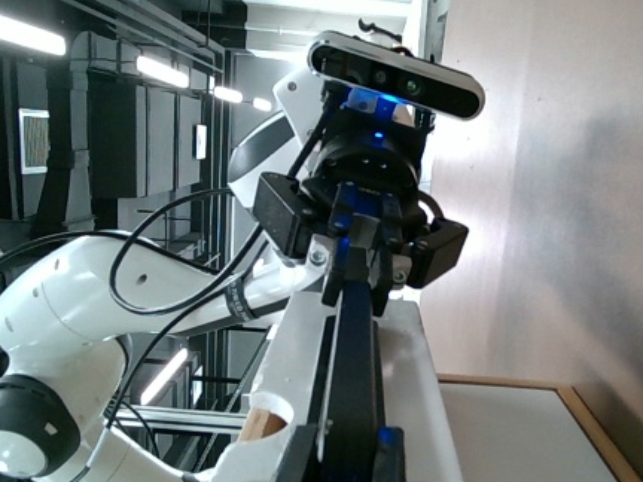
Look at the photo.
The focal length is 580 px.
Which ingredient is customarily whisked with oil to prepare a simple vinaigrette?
Vinegar
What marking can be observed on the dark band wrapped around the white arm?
The dark band bears pale, printed lettering.
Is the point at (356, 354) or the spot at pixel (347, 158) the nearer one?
The point at (356, 354).
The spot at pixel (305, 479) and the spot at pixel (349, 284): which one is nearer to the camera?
The spot at pixel (305, 479).
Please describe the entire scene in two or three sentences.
A white robotic arm with dark joint covers and looping black cables fills much of the view, which appears turned on its side. A black gripper assembly and a silver-edged camera bar are mounted at the end of an arm. Bright elongated lights and dark ductwork are visible on the left, while a smooth, pale brownish surface occupies the right.
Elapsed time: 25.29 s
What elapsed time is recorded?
25.29 s
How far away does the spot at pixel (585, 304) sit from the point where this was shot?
36.2 centimetres.
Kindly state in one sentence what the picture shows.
The picture shows robotic arm equipment with a black gripper and a mounted camera in an indoor space with exposed ductwork and bright lights.
